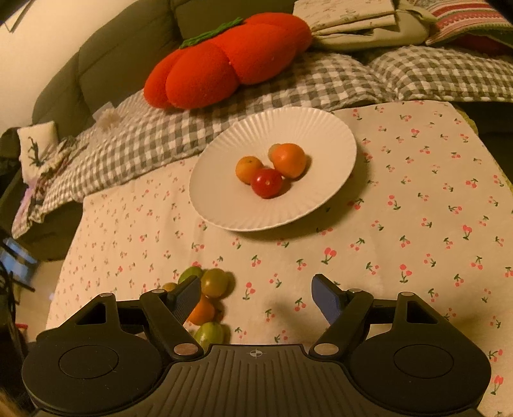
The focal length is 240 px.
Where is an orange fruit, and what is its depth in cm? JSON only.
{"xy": [248, 165], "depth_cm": 29.2}
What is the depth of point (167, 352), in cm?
5.6
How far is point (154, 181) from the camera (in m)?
0.42
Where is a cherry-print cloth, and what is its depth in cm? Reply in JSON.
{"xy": [421, 217], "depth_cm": 20.4}
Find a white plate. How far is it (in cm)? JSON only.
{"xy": [227, 203], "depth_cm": 28.5}
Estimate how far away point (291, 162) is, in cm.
26.9
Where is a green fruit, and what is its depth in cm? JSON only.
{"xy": [214, 280], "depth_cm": 23.3}
